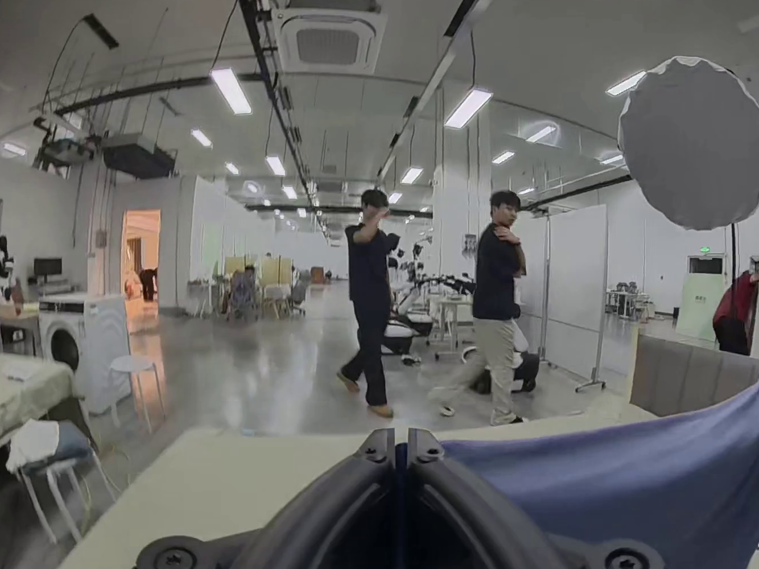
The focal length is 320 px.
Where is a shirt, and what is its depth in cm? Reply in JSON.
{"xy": [499, 263], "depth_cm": 215.0}
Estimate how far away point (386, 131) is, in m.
7.674
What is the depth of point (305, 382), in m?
3.062
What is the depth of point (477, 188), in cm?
655.1
